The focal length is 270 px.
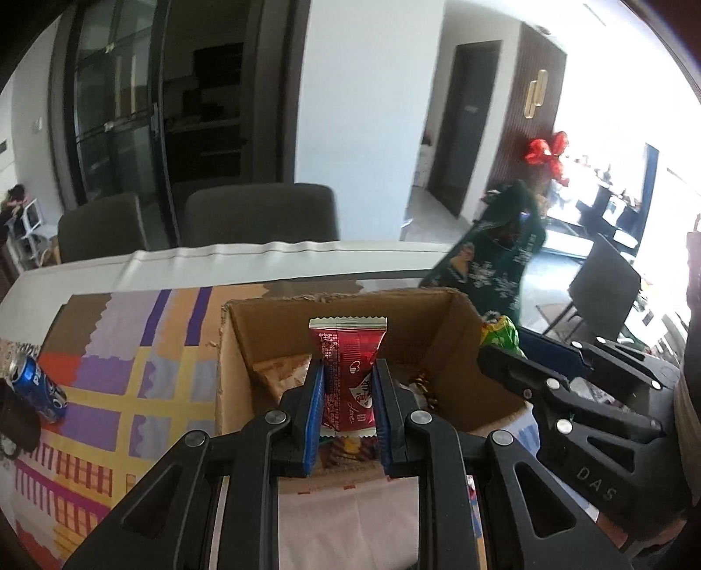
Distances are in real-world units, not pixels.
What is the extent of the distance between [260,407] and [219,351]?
13.4 cm

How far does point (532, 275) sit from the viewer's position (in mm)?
2057

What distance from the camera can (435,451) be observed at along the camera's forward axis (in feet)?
0.205

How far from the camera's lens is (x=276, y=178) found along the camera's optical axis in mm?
1258

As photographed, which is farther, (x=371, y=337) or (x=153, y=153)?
(x=153, y=153)

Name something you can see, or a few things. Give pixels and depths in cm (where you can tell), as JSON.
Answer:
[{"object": "open cardboard box", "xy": [228, 373], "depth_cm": 18.9}, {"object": "patterned tablecloth", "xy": [110, 351]}, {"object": "blue soda can", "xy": [37, 388]}, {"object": "red snack packet", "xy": [348, 373], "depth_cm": 11.2}]

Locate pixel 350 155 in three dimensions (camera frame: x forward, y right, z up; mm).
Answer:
(1160, 13, 682)

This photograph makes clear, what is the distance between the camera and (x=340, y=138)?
3.587ft

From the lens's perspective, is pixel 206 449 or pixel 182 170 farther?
pixel 182 170

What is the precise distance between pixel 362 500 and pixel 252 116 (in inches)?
61.97

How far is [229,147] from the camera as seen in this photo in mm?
2571

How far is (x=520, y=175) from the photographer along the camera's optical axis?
2017 mm

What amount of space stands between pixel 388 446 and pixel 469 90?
354.1 cm

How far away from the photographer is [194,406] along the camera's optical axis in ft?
0.931

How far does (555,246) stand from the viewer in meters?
2.208

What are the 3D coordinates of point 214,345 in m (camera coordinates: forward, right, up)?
(0.359, -0.197, -0.070)

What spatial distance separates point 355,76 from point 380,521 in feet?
4.546

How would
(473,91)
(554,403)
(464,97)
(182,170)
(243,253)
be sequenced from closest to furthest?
(554,403) → (243,253) → (473,91) → (464,97) → (182,170)
